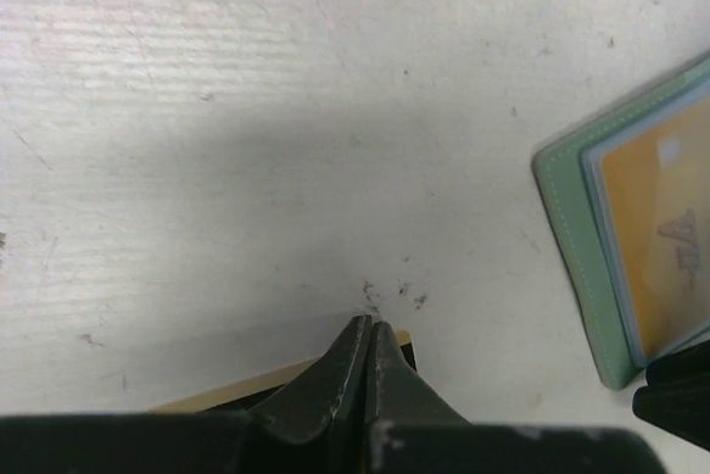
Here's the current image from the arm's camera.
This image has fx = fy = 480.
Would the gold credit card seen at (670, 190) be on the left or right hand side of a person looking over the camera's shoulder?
right
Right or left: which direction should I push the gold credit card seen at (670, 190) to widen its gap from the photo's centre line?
right
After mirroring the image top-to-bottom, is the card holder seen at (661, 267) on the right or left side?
right
